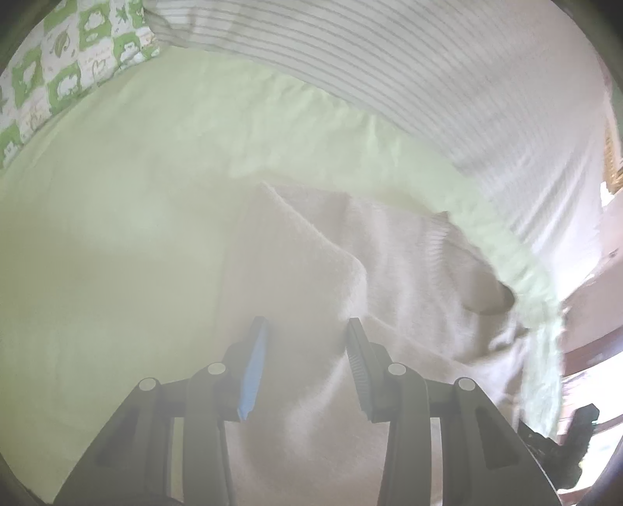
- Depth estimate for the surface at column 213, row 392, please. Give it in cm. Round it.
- 6 cm
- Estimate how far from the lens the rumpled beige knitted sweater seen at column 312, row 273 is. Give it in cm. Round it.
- 11 cm
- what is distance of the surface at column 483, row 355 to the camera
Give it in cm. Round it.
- 19 cm
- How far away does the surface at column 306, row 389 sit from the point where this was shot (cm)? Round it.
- 10 cm
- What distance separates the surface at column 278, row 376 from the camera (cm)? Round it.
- 10 cm
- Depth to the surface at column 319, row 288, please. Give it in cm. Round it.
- 10 cm
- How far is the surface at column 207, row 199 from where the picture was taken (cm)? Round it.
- 11 cm
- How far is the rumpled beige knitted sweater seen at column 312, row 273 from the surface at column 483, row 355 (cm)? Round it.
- 22 cm
